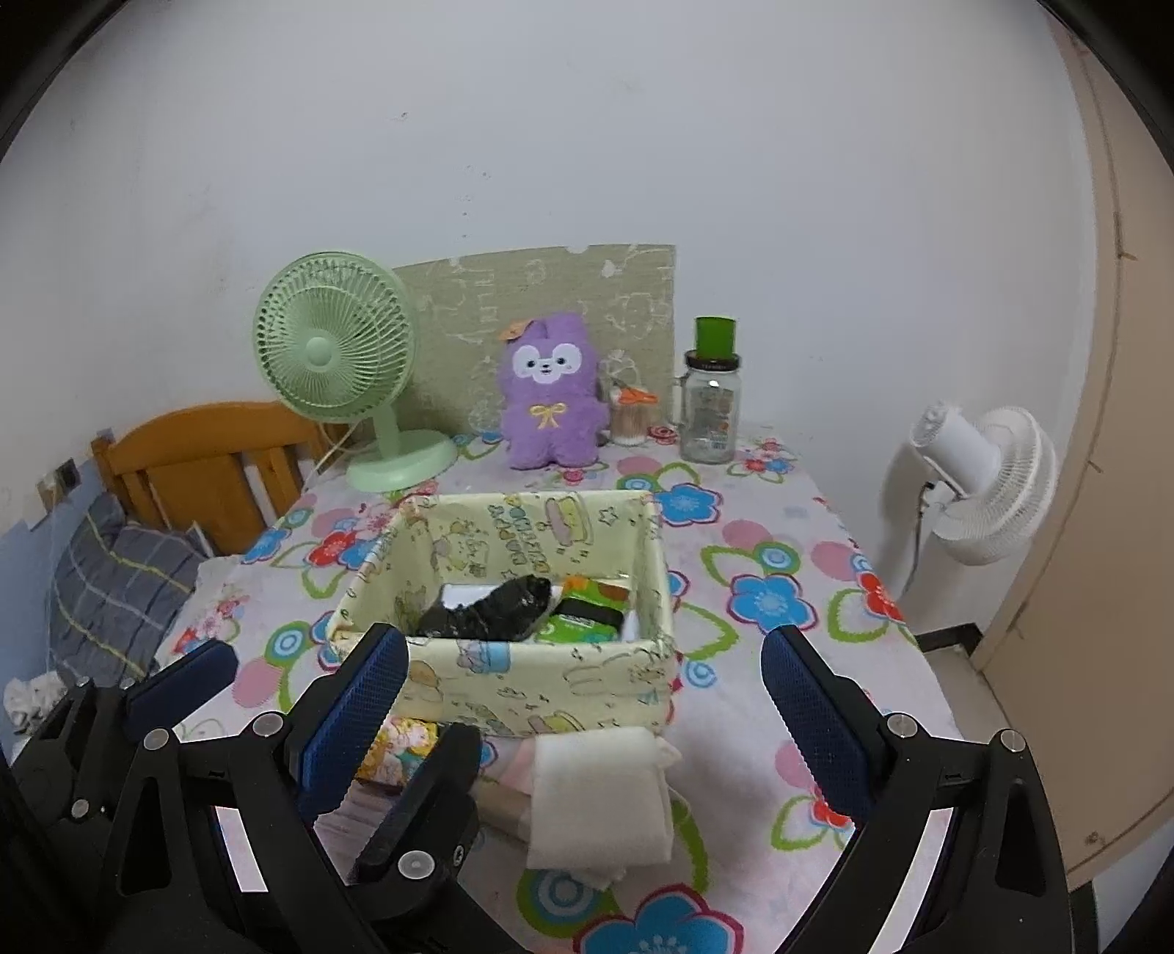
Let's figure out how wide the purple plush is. Approximately 123 mm.
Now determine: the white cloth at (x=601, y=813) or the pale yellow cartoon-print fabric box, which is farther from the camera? I think the pale yellow cartoon-print fabric box.
